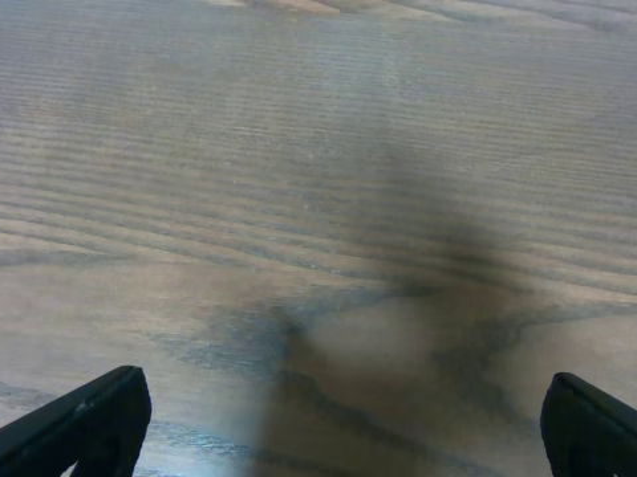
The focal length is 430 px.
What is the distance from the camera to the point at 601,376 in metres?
0.17

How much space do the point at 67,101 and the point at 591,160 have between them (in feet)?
0.95

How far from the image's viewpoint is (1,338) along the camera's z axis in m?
0.20

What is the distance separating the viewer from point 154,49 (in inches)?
10.50

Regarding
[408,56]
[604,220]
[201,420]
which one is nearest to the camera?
[201,420]

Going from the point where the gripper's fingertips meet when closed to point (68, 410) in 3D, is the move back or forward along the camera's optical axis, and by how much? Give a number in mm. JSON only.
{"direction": "back", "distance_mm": 22}

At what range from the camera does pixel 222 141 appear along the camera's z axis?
235 mm

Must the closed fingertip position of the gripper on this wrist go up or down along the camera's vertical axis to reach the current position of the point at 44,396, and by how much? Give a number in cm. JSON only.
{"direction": "down", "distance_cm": 3.2}

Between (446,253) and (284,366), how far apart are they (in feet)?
0.29

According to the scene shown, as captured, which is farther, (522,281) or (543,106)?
(543,106)

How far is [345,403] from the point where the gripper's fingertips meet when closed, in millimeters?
87

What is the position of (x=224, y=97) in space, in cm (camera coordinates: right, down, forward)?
(-5.3, -8.0, 24.8)

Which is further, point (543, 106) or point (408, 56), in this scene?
point (408, 56)

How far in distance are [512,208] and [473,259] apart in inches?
1.40

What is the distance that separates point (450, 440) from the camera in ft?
0.55

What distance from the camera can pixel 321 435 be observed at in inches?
6.73

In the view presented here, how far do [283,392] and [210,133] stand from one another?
0.465 feet

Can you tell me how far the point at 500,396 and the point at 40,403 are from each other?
0.19 meters

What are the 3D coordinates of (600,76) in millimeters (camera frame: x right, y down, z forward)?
(166, -96, 243)

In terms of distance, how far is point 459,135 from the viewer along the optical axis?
22.9cm

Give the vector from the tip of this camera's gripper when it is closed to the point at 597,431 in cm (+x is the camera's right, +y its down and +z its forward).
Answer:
(4.5, 0.0, -2.2)

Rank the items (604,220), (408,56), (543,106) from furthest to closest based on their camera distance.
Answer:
(408,56)
(543,106)
(604,220)

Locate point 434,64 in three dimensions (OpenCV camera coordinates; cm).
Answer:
(6.9, -10.4, 25.2)

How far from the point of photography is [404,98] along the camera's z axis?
0.792 ft

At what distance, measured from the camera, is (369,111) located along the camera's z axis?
9.39 inches

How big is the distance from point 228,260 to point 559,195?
16.6cm

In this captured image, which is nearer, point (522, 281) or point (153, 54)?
point (522, 281)
